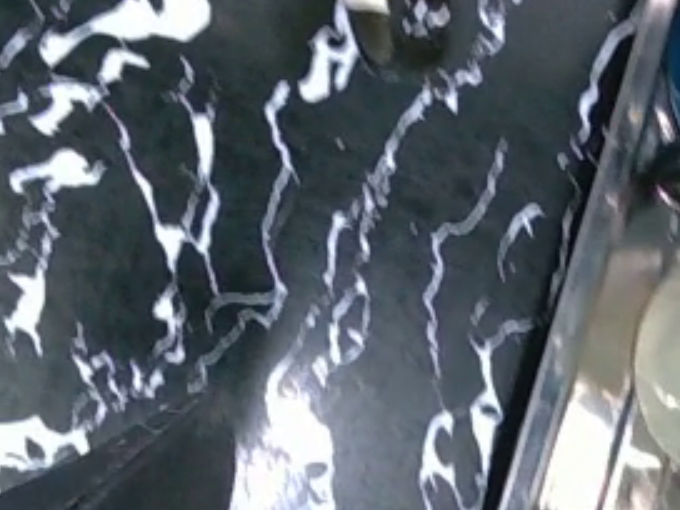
The estimated depth of point (628,121) from the camera is 13.1 inches.
Straight-line distance, point (578,278) to point (628,121): 2.3 inches.
Measured from the camera, point (578,278) is 12.8 inches away.
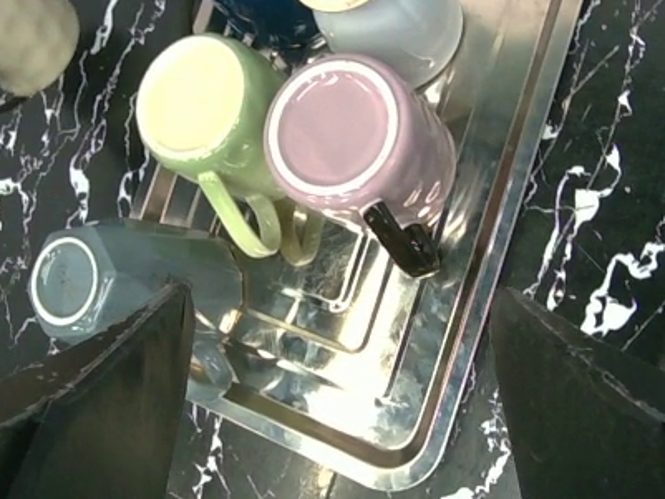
The estimated depth of point (153,141) from the camera is 14.3 inches.
Straight-line distance, point (153,287) to point (153,141): 3.2 inches.
Measured from the camera, point (153,287) is 14.0 inches away.
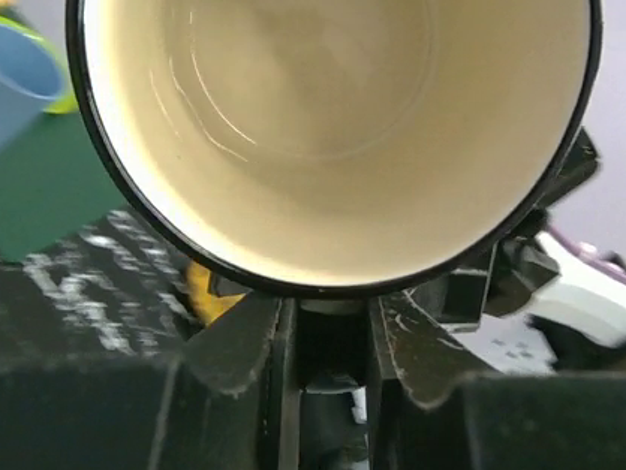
The estimated depth of point (488,211) from the camera is 4.3 inches.
Straight-line distance, point (211,178) to point (288,196): 0.7 inches.
Measured from the camera, point (346,17) is 5.3 inches away.
